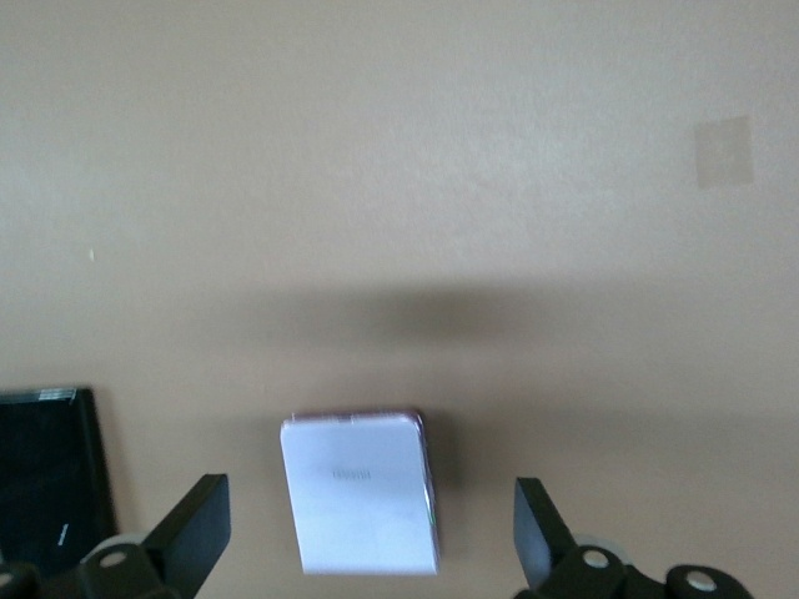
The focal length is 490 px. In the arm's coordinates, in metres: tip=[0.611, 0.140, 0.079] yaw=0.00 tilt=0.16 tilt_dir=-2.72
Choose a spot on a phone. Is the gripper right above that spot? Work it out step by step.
Phone: at (360, 538)
Spot straight below the gripper: (407, 399)
Error right in the picture ≈ -0.024 m
Error up in the picture ≈ -0.070 m
Picture right, in the arm's axes = (cos(yaw), sin(yaw)) = (cos(0.00), sin(0.00)) = (1.000, 0.000)
Picture up, in the arm's axes = (-sin(yaw), cos(yaw)) = (0.000, 1.000)
Move = error right × picture right + error up × picture up = -0.024 × (1.000, 0.000) + (-0.070) × (0.000, 1.000) = (-0.024, -0.070) m
Goal = tip + move = (0.611, 0.140) + (-0.024, -0.070) = (0.587, 0.070) m
Distance to move = √((-0.024)² + (-0.070)²) = 0.074 m
Lined up (within 0.02 m)? 0.074 ≥ 0.02, so no
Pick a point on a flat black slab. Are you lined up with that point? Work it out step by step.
Flat black slab: at (44, 482)
Spot straight below the gripper: (407, 399)
Error right in the picture ≈ -0.209 m
Error up in the picture ≈ -0.051 m
Picture right, in the arm's axes = (cos(yaw), sin(yaw)) = (cos(0.00), sin(0.00)) = (1.000, 0.000)
Picture up, in the arm's axes = (-sin(yaw), cos(yaw)) = (0.000, 1.000)
Move = error right × picture right + error up × picture up = -0.209 × (1.000, 0.000) + (-0.051) × (0.000, 1.000) = (-0.209, -0.051) m
Goal = tip + move = (0.611, 0.140) + (-0.209, -0.051) = (0.402, 0.089) m
Distance to move = √((-0.209)² + (-0.051)²) = 0.215 m
Lined up (within 0.02 m)? 0.215 ≥ 0.02, so no
